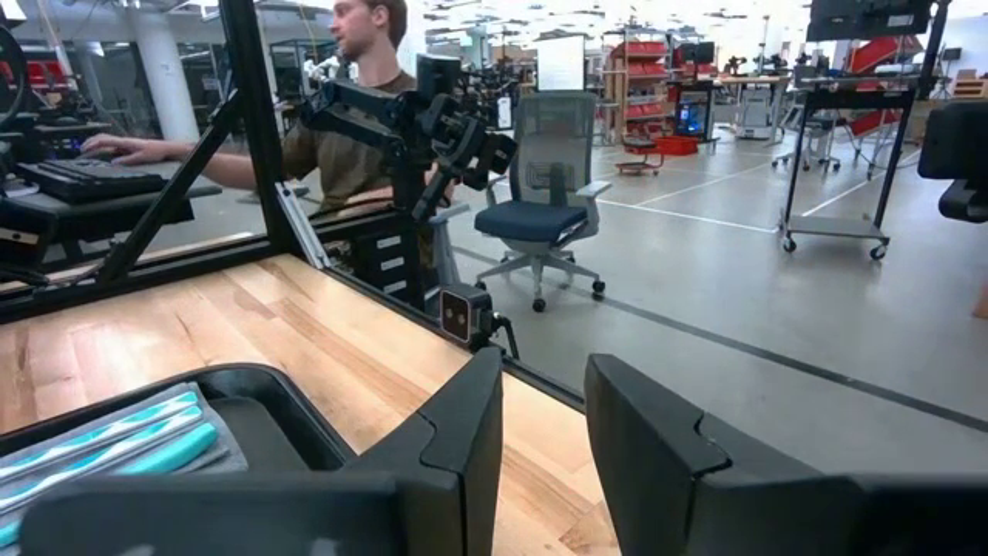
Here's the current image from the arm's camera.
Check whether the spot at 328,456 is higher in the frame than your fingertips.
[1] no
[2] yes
[1] no
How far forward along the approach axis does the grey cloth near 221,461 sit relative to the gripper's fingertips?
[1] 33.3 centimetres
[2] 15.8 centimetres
[2] 15.8 centimetres
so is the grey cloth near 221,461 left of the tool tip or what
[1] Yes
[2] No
[1] Yes
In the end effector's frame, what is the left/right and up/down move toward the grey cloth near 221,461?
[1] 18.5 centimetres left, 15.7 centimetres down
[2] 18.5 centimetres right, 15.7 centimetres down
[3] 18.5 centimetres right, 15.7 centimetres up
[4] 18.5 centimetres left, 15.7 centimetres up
[1] 18.5 centimetres left, 15.7 centimetres down
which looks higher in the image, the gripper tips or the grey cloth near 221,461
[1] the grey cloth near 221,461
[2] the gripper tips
[2] the gripper tips
